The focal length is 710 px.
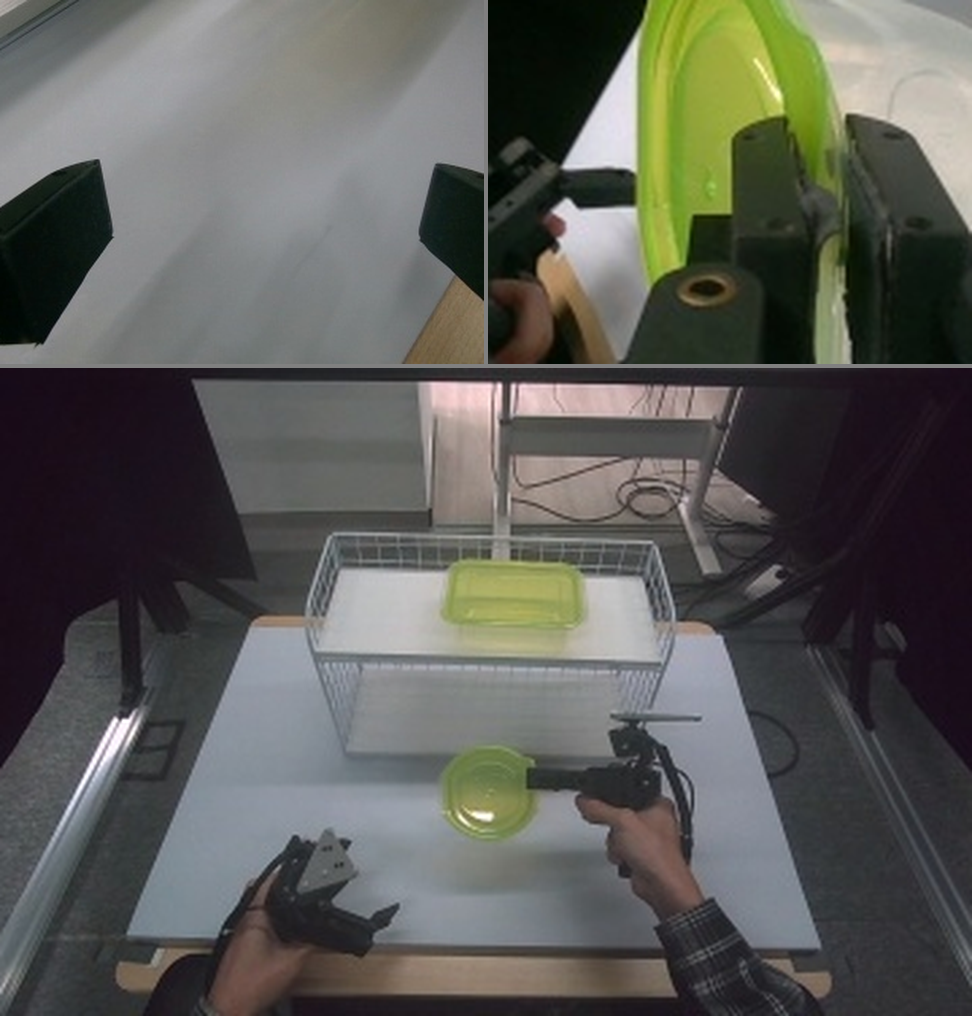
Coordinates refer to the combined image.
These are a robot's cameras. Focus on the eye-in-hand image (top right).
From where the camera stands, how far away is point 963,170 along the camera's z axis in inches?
6.30

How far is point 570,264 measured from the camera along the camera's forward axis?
0.468 metres

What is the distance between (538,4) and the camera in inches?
45.32

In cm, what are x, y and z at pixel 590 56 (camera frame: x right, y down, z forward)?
(-24.1, -21.8, 122.3)

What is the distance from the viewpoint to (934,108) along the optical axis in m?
0.167

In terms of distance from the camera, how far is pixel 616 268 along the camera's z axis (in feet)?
1.377

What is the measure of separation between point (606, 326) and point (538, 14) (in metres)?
0.869

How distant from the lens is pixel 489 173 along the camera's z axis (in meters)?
0.331

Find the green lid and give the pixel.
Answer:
[710,92]

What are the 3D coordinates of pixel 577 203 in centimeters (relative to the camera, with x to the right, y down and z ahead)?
(-7.1, 0.9, 33.2)

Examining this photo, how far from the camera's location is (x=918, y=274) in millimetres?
78

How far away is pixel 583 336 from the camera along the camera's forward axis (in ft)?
1.374

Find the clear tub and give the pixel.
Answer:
[931, 112]
